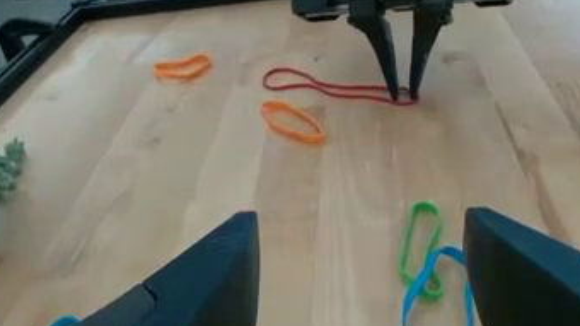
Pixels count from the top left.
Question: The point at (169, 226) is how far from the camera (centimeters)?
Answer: About 38.0 cm

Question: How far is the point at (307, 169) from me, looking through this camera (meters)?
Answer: About 0.407 m

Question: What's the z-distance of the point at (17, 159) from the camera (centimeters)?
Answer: About 46.8 cm

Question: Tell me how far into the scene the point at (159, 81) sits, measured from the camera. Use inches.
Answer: About 22.1 in

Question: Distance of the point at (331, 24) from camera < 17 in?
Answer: Nope

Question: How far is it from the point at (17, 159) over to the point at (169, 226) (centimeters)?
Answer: About 17.7 cm

